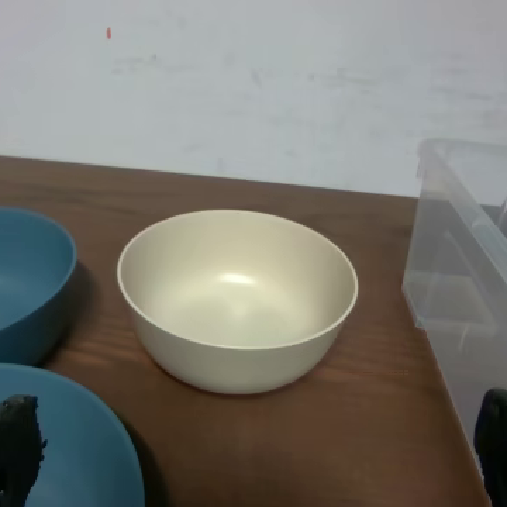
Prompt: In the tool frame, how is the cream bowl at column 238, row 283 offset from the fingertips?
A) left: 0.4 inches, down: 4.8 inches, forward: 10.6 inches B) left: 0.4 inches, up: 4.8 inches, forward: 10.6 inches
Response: A

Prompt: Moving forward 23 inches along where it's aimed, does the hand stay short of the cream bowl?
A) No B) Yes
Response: A

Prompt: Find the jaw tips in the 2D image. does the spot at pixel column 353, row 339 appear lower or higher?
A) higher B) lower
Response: A

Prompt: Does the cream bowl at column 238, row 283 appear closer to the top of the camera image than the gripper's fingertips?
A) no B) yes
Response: B

